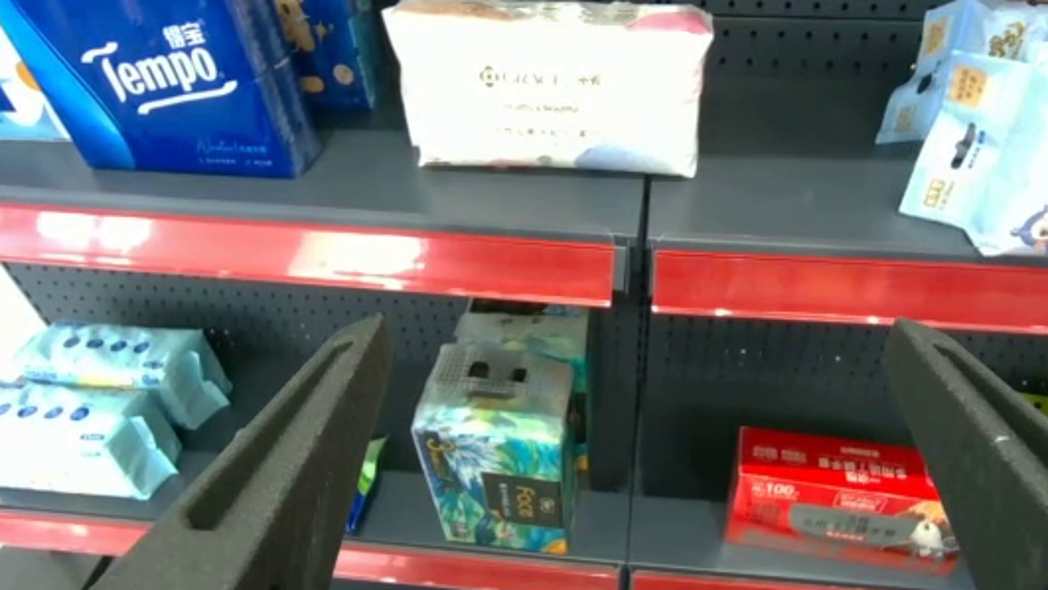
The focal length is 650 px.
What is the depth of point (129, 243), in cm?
43.5
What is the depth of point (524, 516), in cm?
63.2
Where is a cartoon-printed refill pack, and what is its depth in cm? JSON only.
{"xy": [166, 77], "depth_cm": 41.4}
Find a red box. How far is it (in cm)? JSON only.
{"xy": [833, 500], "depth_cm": 63.0}
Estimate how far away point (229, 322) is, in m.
0.83
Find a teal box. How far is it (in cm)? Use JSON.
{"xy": [490, 417], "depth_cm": 56.8}
